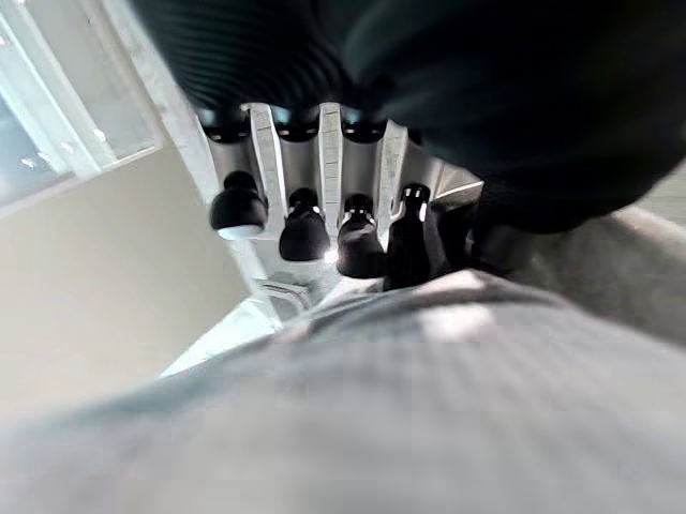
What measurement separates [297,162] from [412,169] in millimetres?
45

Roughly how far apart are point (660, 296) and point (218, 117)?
12.3 centimetres

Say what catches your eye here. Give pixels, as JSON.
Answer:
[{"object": "grey garment", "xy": [430, 407]}]

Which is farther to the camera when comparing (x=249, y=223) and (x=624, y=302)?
(x=249, y=223)

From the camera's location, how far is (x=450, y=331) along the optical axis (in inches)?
3.11

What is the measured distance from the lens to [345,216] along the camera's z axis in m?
0.137

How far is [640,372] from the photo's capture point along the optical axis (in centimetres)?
6.3

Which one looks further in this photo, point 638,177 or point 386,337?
point 386,337

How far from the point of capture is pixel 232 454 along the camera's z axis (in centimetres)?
6.3

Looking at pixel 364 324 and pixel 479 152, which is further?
pixel 364 324

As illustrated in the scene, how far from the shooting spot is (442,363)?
0.069m

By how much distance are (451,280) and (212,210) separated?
8.7cm

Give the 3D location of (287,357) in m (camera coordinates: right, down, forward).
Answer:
(-0.015, 0.019, 0.081)

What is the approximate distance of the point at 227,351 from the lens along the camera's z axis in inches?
3.79

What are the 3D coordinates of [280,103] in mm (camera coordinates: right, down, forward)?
(-17, -43, 82)

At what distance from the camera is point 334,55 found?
63mm

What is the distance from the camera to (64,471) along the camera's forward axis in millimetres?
71
